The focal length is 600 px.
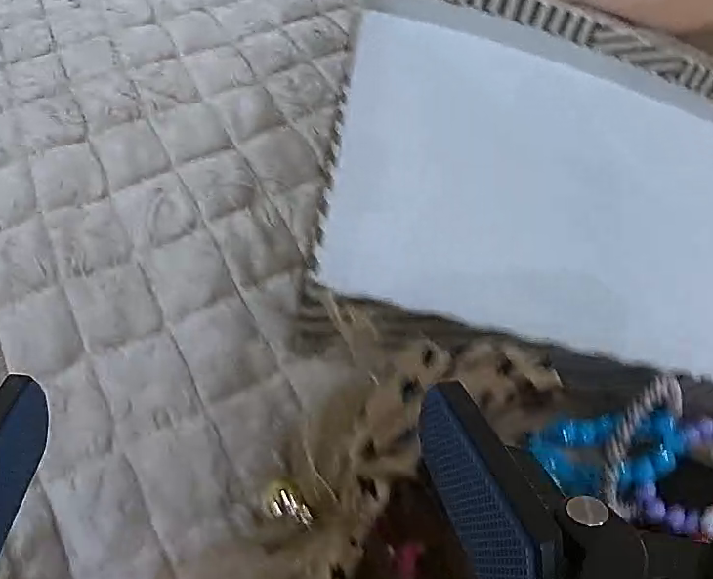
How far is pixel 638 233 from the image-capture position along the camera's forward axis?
0.285m

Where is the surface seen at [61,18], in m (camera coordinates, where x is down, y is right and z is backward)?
(-0.154, -0.162, -0.286)

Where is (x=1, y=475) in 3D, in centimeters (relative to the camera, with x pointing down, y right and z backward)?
(3.2, -5.6, -8.3)

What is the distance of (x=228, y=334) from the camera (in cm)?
21.4

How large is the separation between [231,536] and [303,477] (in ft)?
0.100

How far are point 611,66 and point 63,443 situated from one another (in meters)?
0.364

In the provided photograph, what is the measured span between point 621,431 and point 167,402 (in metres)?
0.154

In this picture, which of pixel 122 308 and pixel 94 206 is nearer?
pixel 122 308

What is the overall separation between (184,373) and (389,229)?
0.339 feet

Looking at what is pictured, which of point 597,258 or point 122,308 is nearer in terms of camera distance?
point 122,308

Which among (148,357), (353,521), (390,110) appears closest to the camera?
(353,521)

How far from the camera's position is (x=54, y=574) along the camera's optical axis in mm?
154

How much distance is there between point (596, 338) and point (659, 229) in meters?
0.088

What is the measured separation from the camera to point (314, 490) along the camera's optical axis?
0.553 ft

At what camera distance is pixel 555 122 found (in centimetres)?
31.5

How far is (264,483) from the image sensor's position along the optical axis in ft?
0.615

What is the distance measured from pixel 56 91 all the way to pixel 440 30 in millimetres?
222

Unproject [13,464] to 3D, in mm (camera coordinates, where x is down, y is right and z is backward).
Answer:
(31, -57, -88)

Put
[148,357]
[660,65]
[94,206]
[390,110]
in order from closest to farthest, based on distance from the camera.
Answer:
[148,357], [94,206], [390,110], [660,65]

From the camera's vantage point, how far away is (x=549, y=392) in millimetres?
157

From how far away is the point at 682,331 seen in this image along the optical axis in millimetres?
261

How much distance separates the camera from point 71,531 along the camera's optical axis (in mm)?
163

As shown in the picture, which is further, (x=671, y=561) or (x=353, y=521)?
(x=353, y=521)
